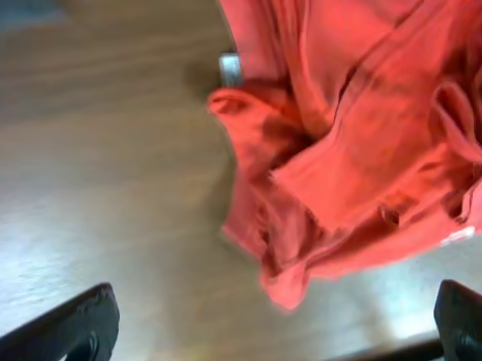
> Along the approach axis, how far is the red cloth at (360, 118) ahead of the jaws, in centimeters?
14.1 centimeters
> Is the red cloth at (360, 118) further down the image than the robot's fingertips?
no
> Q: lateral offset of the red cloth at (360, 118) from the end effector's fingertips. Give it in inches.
2.1 inches right
